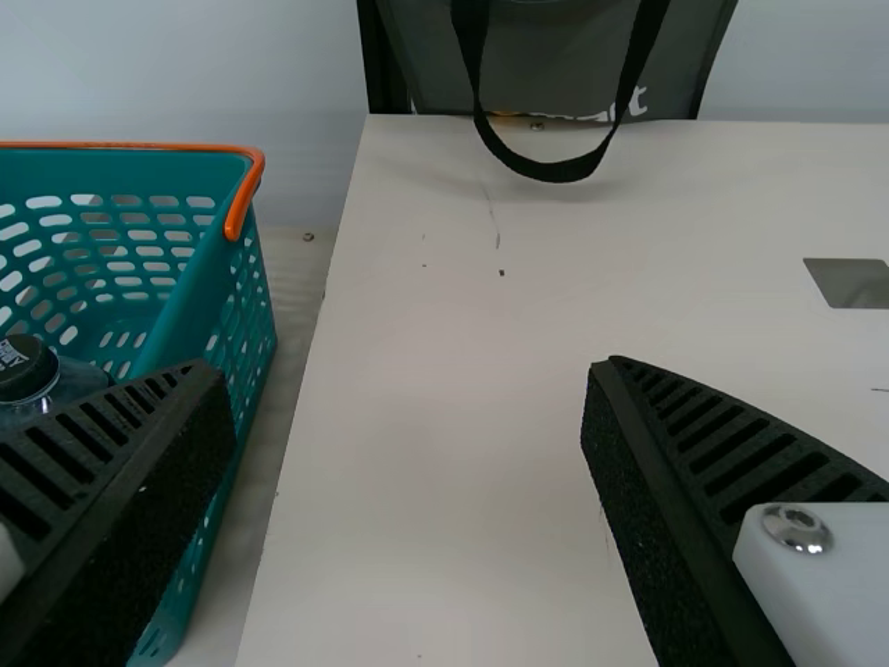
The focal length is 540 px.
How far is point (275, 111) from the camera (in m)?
0.73
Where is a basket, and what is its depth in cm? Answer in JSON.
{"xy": [131, 256], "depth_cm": 51.0}
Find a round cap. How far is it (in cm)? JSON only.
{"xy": [29, 364], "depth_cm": 31.8}
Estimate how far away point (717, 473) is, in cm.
8.2
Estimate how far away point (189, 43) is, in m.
0.67
